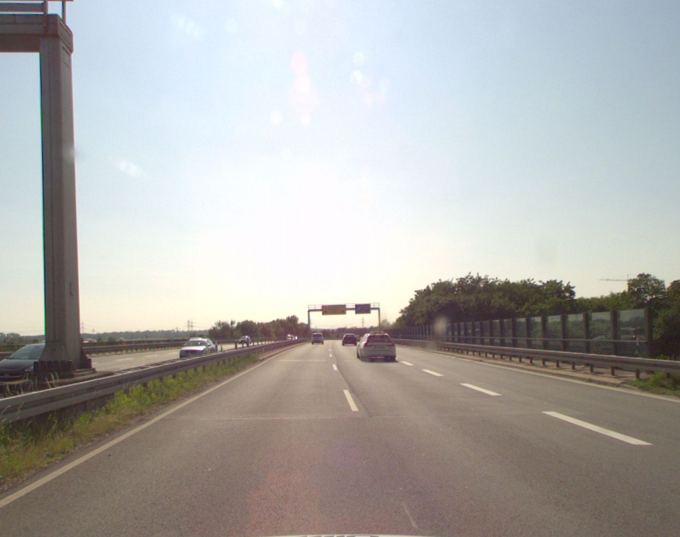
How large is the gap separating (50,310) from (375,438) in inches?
225

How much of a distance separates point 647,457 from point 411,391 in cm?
779

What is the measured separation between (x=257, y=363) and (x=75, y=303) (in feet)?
59.7

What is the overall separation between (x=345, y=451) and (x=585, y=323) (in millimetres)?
17179

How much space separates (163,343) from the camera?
64.7 metres

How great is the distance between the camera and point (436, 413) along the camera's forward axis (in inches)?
391

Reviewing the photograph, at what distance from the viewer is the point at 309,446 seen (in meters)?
7.12

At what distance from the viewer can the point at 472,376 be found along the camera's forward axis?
18729mm

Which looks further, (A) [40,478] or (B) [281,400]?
(B) [281,400]

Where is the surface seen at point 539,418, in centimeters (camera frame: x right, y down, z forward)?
(345, 259, 932)

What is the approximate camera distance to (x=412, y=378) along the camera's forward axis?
17942mm

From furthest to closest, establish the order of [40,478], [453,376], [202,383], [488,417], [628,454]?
[453,376] > [202,383] > [488,417] > [628,454] > [40,478]

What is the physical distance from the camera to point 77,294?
9.46m

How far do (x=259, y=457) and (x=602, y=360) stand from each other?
46.0 ft

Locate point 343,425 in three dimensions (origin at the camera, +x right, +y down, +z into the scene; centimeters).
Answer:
(5, 258, 884)

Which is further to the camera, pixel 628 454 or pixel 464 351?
pixel 464 351

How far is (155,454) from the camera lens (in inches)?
262

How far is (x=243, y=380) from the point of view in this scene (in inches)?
688

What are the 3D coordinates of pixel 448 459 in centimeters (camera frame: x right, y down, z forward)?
(130, 228, 642)

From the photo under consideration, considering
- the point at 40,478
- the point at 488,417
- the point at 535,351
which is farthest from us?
the point at 535,351

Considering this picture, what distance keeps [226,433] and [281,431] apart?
0.84 meters

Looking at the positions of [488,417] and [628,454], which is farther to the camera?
[488,417]

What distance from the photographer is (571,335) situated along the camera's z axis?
2241 centimetres
